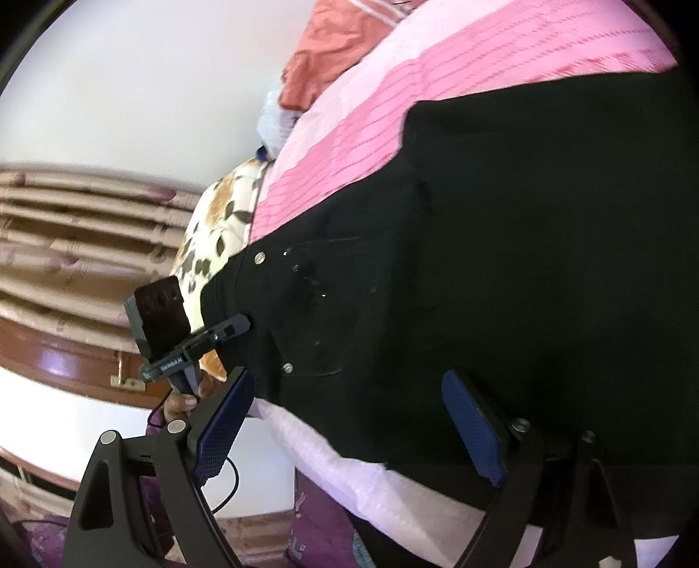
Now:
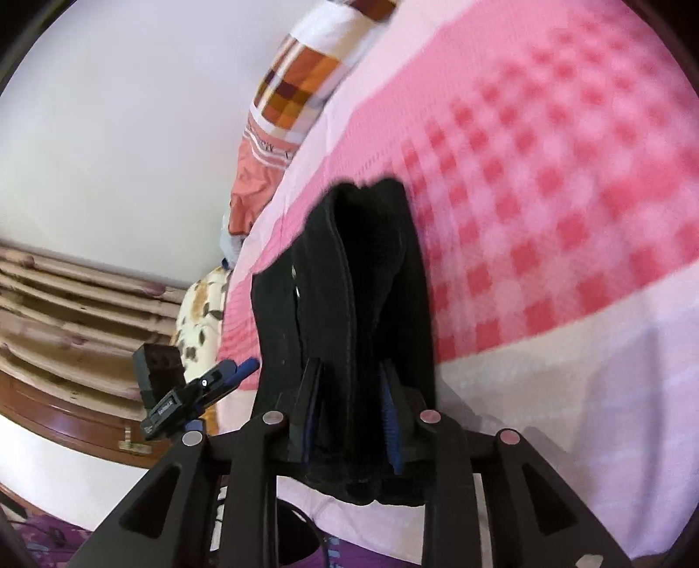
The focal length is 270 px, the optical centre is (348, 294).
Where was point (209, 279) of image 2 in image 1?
[236, 173]
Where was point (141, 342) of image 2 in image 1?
[140, 257]
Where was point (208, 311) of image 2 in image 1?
[231, 212]
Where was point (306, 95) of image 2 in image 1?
out of view
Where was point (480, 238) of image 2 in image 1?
out of view
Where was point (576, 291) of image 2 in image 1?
out of view
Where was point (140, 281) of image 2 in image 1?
[146, 185]
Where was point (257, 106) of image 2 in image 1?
out of view
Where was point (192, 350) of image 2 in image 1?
[205, 263]
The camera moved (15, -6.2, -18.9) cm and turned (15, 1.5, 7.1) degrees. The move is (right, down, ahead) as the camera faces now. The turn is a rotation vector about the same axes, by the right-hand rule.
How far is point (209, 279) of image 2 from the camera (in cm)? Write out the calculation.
Same point in image 1: (236, 173)
Lens distortion: too large to triangulate
Depth ≈ 87.6 cm
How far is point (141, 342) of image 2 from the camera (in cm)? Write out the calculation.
Same point in image 1: (140, 257)
Lens distortion: too large to triangulate
Depth ≈ 99.4 cm
